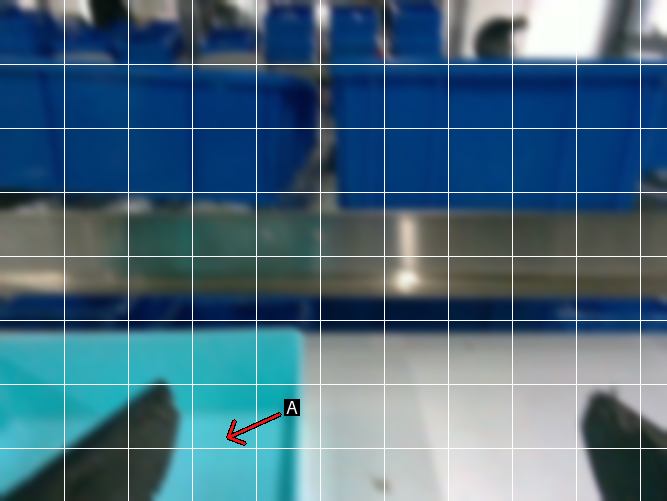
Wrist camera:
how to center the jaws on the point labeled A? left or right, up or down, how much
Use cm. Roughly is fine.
left 12 centimetres, down 29 centimetres
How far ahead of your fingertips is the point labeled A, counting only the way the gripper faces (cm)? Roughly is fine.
25 centimetres
